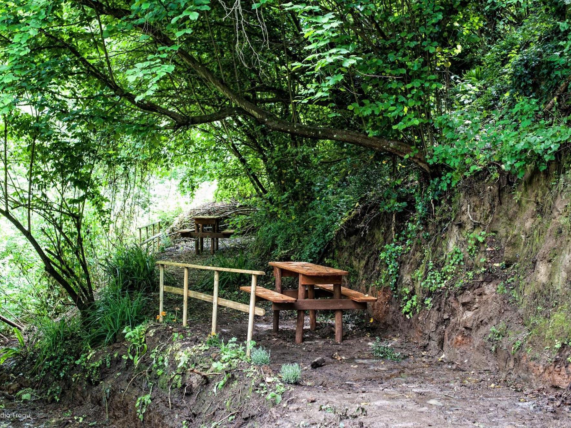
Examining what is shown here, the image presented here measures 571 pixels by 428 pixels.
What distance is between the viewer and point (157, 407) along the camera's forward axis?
5909 mm

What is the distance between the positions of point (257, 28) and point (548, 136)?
4598 mm

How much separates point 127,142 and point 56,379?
433cm

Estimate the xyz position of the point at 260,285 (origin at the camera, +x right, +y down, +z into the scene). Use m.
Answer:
(-0.50, 1.43, 9.75)

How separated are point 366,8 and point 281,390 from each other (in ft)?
14.4

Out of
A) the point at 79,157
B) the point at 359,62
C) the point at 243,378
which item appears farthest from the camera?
the point at 79,157

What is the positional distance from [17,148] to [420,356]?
23.2 ft

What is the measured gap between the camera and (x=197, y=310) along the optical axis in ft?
26.8

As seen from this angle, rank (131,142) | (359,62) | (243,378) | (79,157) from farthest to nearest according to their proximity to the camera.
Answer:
(131,142), (79,157), (359,62), (243,378)

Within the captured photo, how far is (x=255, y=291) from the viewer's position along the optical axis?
5.86 m

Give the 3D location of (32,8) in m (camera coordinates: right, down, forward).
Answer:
(-2.73, -2.21, 5.22)

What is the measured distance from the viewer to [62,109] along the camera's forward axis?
679cm

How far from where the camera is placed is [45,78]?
235 inches

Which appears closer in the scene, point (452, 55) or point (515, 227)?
point (515, 227)

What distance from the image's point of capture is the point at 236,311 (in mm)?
8516

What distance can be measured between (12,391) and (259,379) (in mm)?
4547

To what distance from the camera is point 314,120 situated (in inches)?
344

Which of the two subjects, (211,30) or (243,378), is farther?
(211,30)

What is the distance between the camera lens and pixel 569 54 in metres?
5.09

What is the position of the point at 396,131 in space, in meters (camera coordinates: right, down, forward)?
(1.51, -1.12, 6.64)

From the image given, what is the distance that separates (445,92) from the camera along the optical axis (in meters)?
6.52

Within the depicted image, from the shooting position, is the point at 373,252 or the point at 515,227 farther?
the point at 373,252

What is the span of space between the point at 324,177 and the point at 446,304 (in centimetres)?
351
